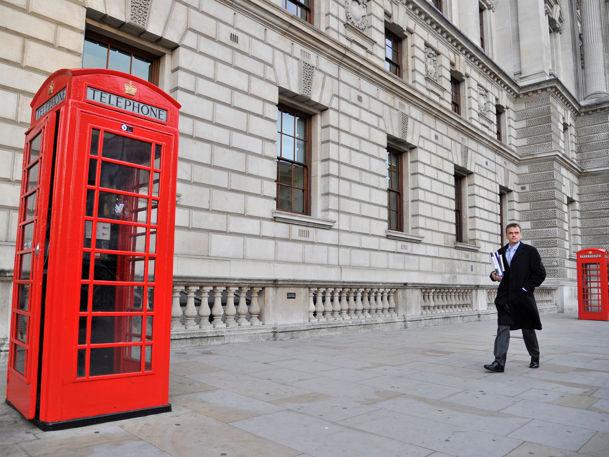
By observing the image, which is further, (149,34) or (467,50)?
(467,50)

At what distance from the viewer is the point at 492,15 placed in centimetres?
2397

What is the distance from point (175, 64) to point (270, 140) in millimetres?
2689

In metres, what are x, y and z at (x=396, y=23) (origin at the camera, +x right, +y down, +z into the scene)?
(2.99, -6.67, 15.30)

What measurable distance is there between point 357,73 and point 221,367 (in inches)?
397

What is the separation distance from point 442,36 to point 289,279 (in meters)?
13.2

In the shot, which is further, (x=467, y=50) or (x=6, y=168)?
(x=467, y=50)

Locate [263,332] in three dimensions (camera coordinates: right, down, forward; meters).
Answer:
(-0.78, 1.95, 8.72)

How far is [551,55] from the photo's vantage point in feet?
96.1

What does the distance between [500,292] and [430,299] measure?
23.8 ft

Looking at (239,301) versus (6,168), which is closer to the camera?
(6,168)

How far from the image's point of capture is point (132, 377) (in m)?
3.74

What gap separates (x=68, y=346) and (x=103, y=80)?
6.88ft

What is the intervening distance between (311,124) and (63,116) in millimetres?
9430

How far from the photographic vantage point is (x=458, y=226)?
19.6m

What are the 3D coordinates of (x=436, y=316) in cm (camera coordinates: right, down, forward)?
(381, 253, 1359)

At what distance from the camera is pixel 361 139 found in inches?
527

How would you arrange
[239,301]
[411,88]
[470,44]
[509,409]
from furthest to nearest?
[470,44]
[411,88]
[239,301]
[509,409]

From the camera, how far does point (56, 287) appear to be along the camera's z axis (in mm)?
3356

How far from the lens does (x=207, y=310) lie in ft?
26.0

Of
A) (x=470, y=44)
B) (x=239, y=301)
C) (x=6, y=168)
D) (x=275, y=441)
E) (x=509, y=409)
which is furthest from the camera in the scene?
(x=470, y=44)

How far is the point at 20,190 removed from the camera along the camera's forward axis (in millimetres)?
6579

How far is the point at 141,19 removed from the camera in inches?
333
